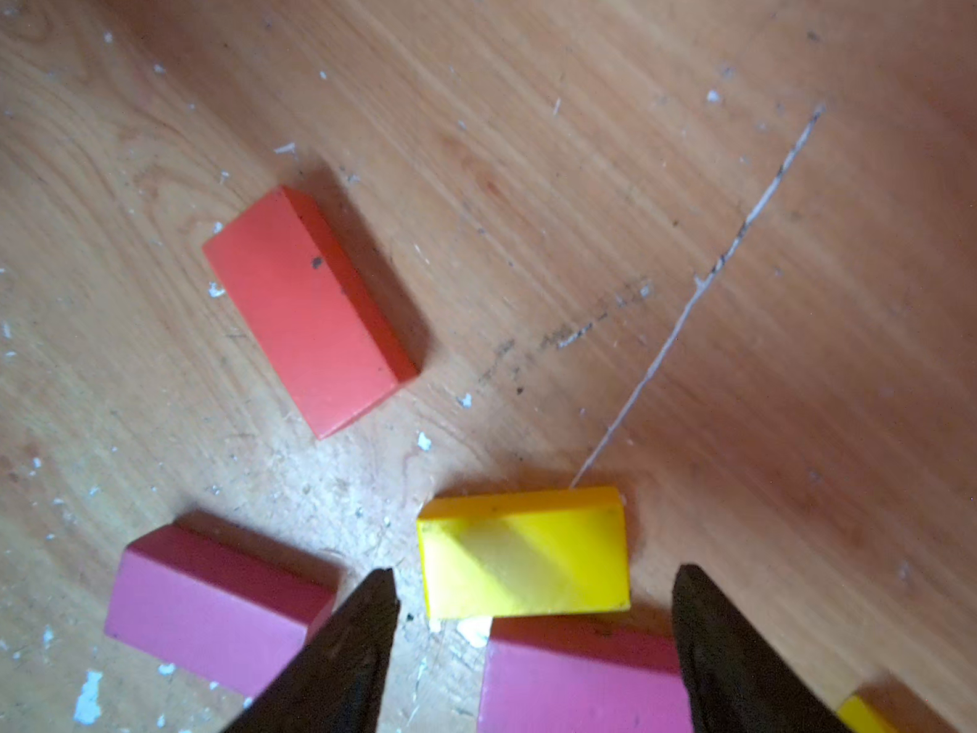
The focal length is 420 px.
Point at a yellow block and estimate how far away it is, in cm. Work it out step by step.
Location: (517, 554)
Endpoints: (423, 561), (626, 547)
Span in the image = sqrt((626 - 423)**2 + (561 - 547)**2) = 203 px
Physical span ~ 5.8 cm
Depth = focal length * physical span / span in the image = 420 * 5.8 / 203 = 12.0 cm
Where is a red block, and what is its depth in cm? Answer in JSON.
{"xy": [287, 274], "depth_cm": 11.8}
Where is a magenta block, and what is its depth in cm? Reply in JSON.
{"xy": [213, 611], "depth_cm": 12.4}
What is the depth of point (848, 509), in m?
0.12
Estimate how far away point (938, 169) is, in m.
0.12
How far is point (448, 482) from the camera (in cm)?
13.3
